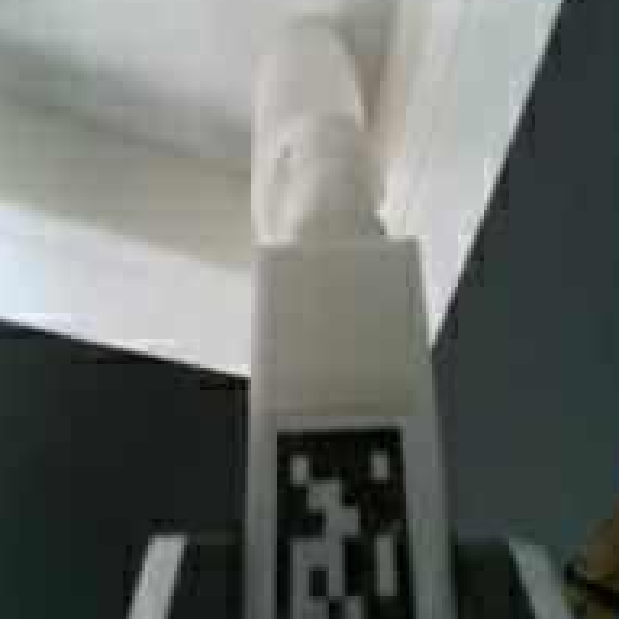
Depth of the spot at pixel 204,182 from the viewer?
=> Around 15.9 cm
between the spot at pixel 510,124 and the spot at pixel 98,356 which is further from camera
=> The spot at pixel 98,356
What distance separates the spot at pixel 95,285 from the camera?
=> Around 14.9 cm
